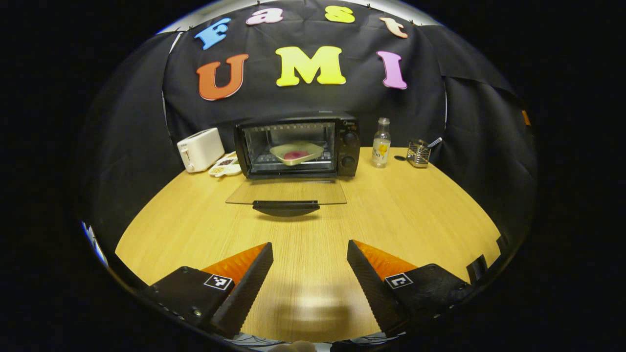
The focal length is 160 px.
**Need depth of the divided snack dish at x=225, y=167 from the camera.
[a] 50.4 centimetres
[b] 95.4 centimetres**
a

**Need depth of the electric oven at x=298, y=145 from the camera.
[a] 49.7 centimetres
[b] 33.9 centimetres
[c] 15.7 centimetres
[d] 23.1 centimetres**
a

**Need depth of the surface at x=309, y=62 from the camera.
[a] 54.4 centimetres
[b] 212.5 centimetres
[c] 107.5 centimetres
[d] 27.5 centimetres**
a

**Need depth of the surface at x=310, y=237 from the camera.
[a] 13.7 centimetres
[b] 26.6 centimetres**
b

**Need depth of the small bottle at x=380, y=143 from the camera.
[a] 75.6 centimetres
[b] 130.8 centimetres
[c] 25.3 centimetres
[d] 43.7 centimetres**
d

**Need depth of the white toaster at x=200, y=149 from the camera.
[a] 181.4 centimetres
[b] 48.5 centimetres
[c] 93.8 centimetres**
b

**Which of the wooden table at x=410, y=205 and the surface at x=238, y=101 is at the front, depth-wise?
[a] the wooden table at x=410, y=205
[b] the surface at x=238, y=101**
a

